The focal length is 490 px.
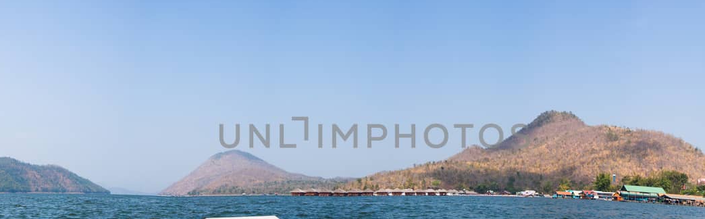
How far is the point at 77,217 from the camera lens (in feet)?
132

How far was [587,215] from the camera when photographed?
194ft

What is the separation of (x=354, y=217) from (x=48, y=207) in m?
38.7

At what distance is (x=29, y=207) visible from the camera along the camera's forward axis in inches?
2312

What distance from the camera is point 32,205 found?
65.1 m

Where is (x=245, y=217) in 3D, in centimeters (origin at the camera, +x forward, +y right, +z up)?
(2420, -521, -536)

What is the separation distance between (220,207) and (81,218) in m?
25.1

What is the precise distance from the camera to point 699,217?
223ft

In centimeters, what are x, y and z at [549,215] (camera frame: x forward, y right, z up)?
(5713, 2348, -1262)

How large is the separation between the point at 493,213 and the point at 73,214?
42348 millimetres

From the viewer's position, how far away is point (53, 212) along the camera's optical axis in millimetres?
47802

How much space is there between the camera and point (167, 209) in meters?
59.4

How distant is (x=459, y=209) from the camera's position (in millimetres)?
66419

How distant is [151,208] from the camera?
204 feet

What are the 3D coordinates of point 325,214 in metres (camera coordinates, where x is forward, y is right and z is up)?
(50.25, -2.65, -10.84)

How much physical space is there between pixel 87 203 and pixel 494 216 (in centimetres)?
6345
